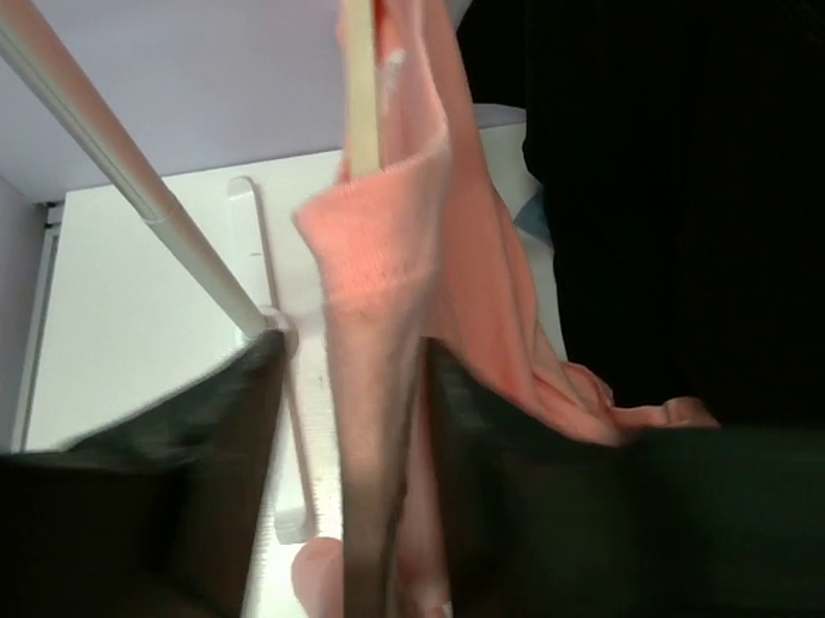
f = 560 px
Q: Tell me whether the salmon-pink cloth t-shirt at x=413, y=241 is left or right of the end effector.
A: right
